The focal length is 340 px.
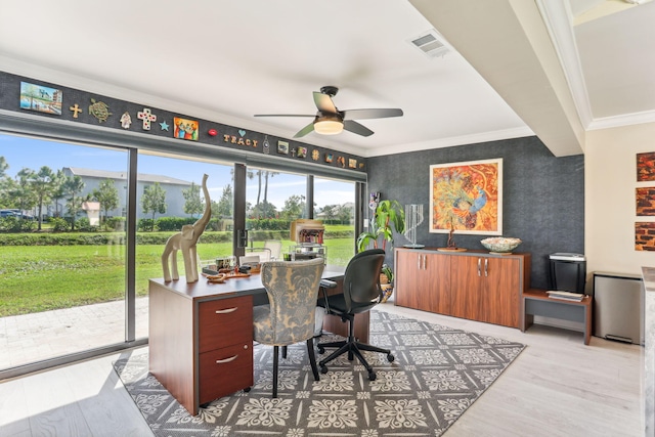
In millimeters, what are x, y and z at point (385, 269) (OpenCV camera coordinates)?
(932, 825, 5434)

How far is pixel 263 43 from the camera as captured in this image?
2.36 metres

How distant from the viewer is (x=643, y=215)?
3.71 meters

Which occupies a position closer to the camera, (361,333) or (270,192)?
(361,333)

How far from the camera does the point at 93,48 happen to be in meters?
2.47

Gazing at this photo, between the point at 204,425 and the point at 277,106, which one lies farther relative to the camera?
the point at 277,106

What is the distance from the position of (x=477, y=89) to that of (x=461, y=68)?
54cm

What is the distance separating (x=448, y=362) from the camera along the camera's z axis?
3059mm

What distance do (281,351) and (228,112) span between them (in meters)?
2.68

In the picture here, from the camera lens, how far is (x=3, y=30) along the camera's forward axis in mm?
2234

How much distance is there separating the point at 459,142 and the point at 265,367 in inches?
159

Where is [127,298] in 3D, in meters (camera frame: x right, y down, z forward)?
(-1.99, 0.79, 3.35)

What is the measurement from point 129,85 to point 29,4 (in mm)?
1166

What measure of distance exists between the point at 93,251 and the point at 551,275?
509cm

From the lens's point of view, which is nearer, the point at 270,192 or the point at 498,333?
the point at 498,333

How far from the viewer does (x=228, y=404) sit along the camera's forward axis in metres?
2.33

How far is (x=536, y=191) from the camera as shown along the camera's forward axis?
172 inches

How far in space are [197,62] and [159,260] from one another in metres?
2.12

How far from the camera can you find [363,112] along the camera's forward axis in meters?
2.80

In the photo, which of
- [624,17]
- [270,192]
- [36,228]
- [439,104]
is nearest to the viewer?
[624,17]

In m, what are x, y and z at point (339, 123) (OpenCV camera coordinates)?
(0.10, -0.82, 2.89)

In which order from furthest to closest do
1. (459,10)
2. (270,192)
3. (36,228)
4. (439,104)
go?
1. (270,192)
2. (439,104)
3. (36,228)
4. (459,10)

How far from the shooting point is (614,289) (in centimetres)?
362
